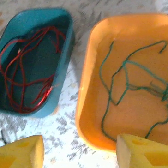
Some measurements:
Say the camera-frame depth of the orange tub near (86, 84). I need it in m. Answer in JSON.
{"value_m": 0.312}
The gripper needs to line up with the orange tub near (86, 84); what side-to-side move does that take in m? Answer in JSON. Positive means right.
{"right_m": 0.014}
